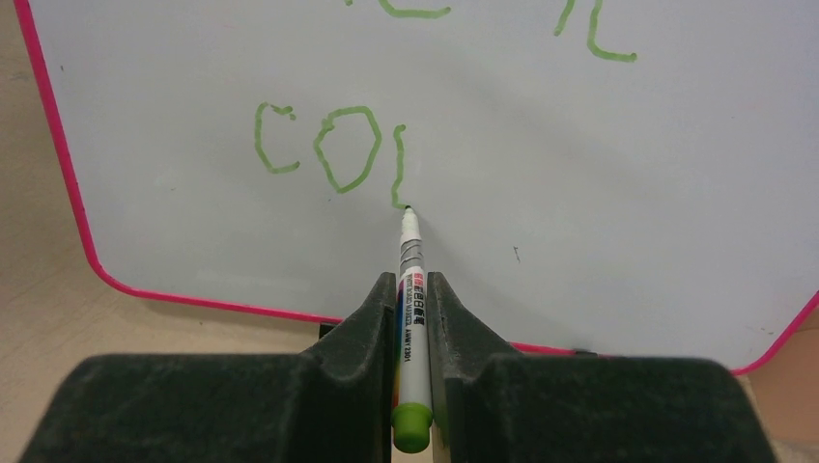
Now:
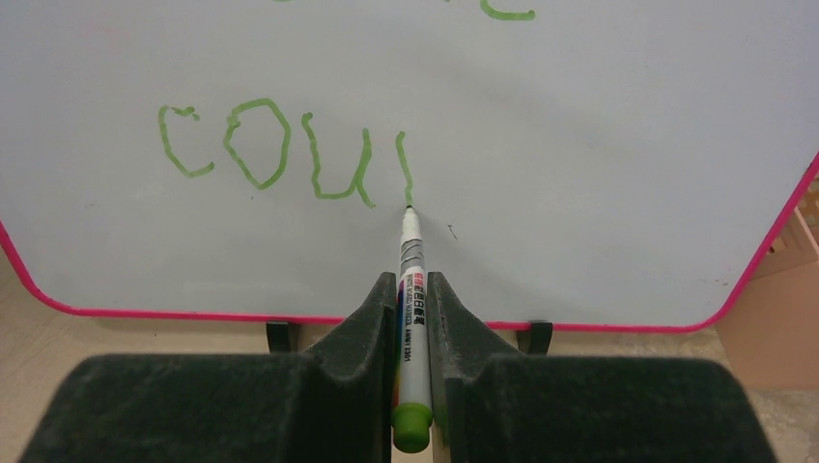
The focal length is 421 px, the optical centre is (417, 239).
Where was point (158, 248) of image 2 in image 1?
[226, 237]
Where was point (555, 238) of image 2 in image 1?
[614, 270]
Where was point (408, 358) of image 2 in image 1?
moved
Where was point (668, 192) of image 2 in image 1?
[730, 237]
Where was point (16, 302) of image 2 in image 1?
[68, 275]
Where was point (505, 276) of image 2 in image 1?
[558, 302]
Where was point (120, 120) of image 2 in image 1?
[217, 109]
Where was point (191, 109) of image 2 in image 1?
[288, 107]
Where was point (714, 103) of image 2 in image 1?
[789, 157]
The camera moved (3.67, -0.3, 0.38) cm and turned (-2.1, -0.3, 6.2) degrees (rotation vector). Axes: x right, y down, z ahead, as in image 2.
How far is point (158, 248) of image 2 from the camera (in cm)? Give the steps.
Match in image 1: (226, 237)
Lens distortion: small
With the camera's turn undone = (226, 237) rotated by (2.1, 0.3, -6.2) degrees = (229, 242)
Parallax in x = 229 - 158 = 71 px
Pixels from centre = 229 - 417 = -188 px
Depth = (focal length * move right - pixels from centre * move ahead) / parallax = (421 * 3.67 - (-188) * 0.38) / 71 = (1545.07 - (-71.44)) / 71 = 1616.51 / 71 = 22.8 cm
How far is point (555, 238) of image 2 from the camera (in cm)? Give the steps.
Match in image 1: (614, 270)
Lens distortion: small
With the camera's turn undone = (614, 270) rotated by (2.1, 0.3, -6.2) degrees = (618, 233)
Parallax in x = 618 - 555 = 63 px
Pixels from centre = 618 - 417 = 201 px
Depth = (focal length * move right - pixels from centre * move ahead) / parallax = (421 * 3.67 - 201 * 0.38) / 63 = (1545.07 - 76.38) / 63 = 1468.69 / 63 = 23.3 cm
